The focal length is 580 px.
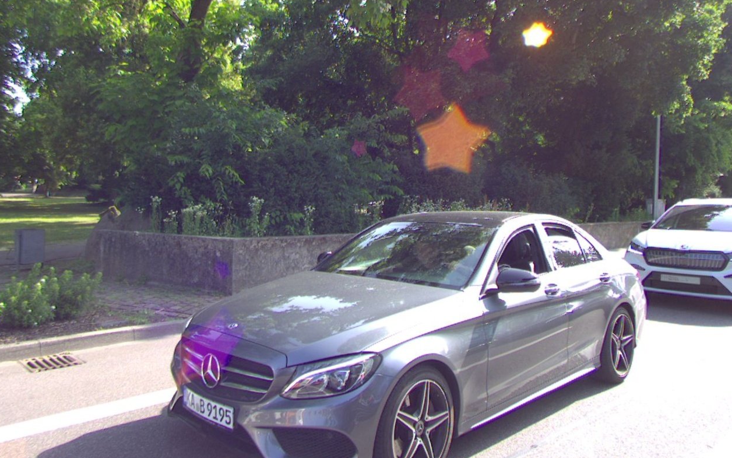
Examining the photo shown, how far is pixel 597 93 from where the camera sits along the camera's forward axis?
70.3 ft

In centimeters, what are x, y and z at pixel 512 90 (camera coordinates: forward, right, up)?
(1598, 384, 356)

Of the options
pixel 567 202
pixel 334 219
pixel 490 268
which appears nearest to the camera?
pixel 490 268

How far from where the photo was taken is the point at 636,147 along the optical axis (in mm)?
21744

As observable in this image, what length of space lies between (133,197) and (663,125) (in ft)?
74.3

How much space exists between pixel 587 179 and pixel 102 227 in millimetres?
16663

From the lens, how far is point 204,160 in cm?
939

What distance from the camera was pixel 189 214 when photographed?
347 inches

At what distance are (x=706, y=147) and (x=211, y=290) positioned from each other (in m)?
23.0

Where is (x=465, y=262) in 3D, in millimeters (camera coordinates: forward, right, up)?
(4478, 727, -239)

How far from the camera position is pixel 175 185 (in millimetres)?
9414

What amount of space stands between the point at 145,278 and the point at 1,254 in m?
4.98

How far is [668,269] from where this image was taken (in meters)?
8.90

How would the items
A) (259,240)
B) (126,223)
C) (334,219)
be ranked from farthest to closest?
(334,219) → (126,223) → (259,240)

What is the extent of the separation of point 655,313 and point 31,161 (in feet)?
116

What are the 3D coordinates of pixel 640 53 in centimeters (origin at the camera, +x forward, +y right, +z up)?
(1734, 765, 479)

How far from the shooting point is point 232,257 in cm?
822

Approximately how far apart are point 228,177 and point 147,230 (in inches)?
63.6

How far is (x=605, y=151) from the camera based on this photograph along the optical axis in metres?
20.8

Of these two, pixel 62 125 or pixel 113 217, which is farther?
pixel 62 125

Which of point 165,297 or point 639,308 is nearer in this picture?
point 165,297

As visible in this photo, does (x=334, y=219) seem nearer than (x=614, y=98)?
Yes

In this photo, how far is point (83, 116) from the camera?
69.9 ft
